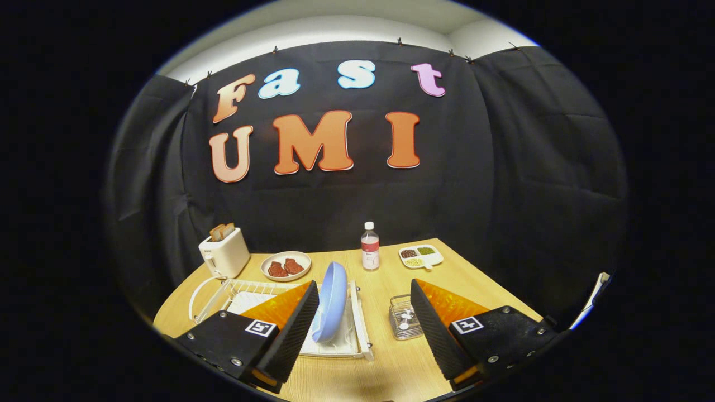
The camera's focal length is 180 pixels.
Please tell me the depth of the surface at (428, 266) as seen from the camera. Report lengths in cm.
It's roughly 56.0 centimeters from the lens.
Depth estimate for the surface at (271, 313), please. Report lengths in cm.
Roughly 8.0 centimeters.
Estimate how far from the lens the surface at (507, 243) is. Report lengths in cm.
That's 70.2 centimeters.
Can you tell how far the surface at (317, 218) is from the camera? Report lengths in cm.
It's 79.6 centimeters away.
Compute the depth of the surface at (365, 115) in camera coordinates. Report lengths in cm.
Roughly 70.0 centimeters.
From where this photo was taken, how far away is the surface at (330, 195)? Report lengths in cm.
Depth: 77.6 centimeters.
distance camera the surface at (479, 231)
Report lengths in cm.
Estimated at 87.2 centimeters.
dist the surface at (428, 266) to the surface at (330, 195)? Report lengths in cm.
Roughly 50.8 centimeters.
